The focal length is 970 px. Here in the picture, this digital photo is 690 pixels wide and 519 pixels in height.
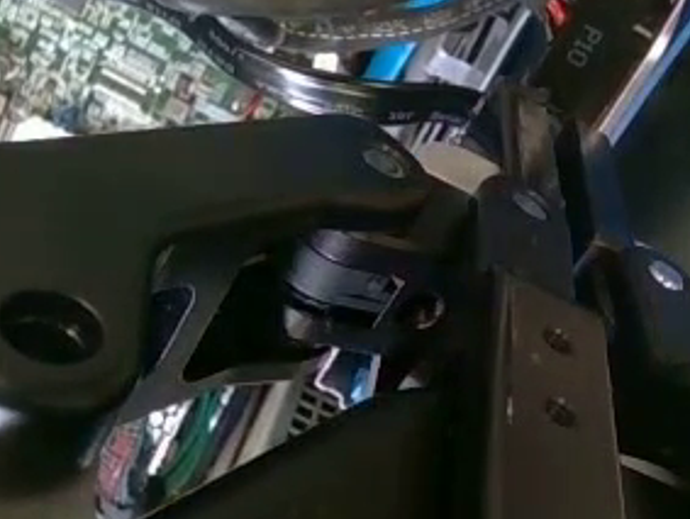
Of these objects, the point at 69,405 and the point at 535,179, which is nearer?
the point at 69,405

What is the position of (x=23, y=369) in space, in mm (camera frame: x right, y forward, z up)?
(-22, 72, -7)

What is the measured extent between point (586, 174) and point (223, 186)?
0.063 metres

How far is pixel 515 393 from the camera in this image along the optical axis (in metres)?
0.084

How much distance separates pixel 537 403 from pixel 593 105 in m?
0.098

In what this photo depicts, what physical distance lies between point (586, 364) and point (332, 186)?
0.033 m

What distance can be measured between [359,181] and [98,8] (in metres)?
0.226

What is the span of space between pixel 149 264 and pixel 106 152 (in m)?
0.016

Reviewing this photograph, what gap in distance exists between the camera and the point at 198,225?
0.300ft

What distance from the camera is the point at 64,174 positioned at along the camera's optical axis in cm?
9.0

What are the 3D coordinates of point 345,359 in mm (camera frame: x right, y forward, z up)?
(0, 120, -12)

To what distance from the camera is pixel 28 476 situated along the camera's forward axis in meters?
0.075

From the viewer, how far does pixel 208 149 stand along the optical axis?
0.331 feet

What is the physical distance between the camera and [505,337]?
3.58 inches

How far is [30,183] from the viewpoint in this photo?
0.286 ft

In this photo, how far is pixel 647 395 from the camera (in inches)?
4.10

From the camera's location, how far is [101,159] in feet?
0.307

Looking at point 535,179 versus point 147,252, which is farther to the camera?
point 535,179

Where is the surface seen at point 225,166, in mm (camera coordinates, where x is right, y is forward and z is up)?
(-12, 100, 9)

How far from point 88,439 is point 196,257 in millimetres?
23
